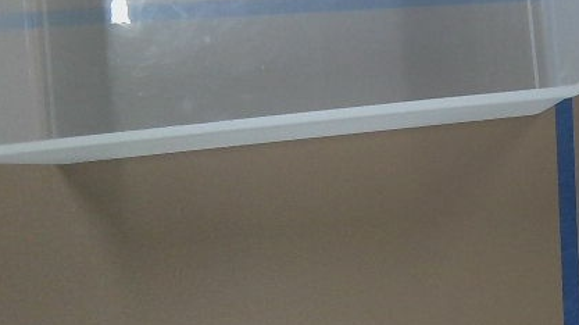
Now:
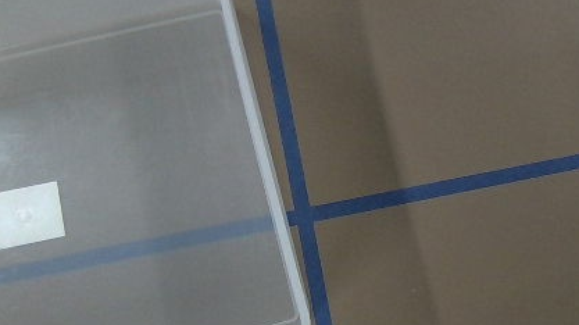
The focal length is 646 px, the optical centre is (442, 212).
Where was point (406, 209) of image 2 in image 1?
out of view
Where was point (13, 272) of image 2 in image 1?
[258, 5]
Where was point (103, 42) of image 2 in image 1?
out of view
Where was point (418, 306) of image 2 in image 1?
out of view
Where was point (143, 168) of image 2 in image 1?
out of view
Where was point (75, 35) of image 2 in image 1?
out of view
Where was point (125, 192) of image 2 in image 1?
out of view
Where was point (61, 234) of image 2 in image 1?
out of view
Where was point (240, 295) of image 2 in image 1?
[481, 65]
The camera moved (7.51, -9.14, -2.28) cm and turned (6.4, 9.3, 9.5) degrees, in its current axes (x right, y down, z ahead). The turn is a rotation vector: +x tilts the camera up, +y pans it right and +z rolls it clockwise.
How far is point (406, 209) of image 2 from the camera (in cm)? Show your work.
In image 1: out of view, so can't triangulate
Depth ≈ 41.6 cm
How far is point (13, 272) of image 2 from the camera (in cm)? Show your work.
In image 1: (258, 5)
Lens distortion: small
Corrected for the turn = (258, 5) rotated by (-6.4, -9.3, -9.5) degrees = (118, 114)
Disparity in y = 114 - 272 = -158 px
Pixels from centre = 114 - 212 = -98 px
Depth = (focal length · move down - pixels from centre · move ahead) / disparity = (646 · (-9.14) - (-98) · (-2.28)) / (-158) = (-5904.44 - 223.44) / (-158) = -6127.88 / (-158) = 38.8 cm
